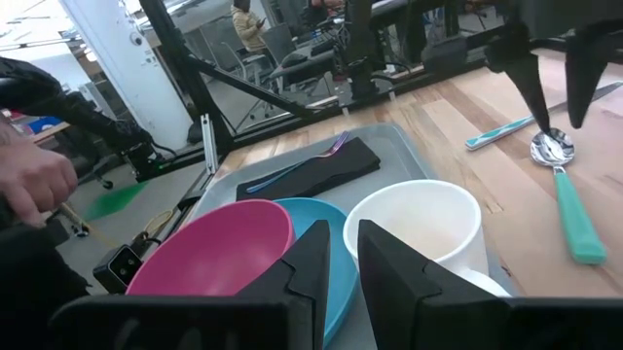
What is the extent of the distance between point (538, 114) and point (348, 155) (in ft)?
0.918

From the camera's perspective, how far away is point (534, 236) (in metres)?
0.275

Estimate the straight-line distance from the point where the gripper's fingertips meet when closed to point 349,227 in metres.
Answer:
0.115

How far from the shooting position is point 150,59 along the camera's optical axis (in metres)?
3.401

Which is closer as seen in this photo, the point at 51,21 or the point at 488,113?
the point at 488,113

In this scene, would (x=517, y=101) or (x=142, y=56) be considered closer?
(x=517, y=101)

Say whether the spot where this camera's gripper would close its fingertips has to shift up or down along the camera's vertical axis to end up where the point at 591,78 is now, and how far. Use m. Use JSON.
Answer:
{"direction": "up", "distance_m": 0.092}

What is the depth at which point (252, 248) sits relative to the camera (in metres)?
0.328

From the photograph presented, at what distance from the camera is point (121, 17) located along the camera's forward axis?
3.220 metres

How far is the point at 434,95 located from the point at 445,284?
25.22 inches

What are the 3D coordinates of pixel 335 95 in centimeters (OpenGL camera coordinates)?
(5.8, 20.2, -79.2)

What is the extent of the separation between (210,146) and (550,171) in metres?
0.629

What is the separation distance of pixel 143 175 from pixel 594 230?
2.935ft

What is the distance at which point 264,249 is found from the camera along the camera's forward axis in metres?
0.322

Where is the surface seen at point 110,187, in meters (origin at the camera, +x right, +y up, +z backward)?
(-2.349, -0.127, -3.642)

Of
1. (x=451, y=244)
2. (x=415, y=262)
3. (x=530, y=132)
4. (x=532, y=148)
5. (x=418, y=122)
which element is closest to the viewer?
(x=415, y=262)

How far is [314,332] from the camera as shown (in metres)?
0.060

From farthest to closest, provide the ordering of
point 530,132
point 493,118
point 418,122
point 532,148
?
point 418,122
point 493,118
point 530,132
point 532,148

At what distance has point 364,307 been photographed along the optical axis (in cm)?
27.3

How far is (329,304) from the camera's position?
0.918 ft

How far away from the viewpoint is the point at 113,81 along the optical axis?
3.375 m

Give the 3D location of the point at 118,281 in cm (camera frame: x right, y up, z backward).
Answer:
(-24.3, -13.2, -39.1)

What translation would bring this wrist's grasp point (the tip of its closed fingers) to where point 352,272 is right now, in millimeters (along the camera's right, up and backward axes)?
(27, -72, -186)

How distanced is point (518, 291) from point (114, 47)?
404.3cm

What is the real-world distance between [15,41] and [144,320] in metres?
4.897

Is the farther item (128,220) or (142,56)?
(142,56)

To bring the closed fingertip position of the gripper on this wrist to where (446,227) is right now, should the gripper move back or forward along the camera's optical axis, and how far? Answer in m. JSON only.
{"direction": "forward", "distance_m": 0.121}
